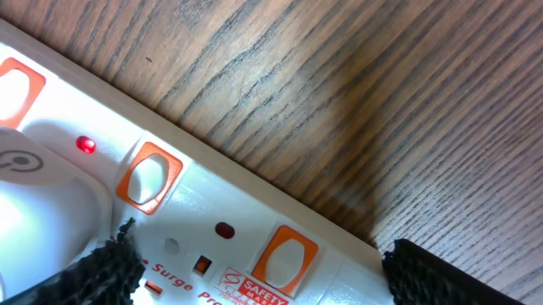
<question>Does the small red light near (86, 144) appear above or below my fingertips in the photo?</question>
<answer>above</answer>
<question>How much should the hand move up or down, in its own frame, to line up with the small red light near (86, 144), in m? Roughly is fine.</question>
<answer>up: 0.04 m</answer>
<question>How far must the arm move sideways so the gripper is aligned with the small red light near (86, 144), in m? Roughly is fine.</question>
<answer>left: 0.06 m</answer>
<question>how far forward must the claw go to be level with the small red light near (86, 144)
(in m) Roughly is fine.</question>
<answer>approx. 0.01 m</answer>
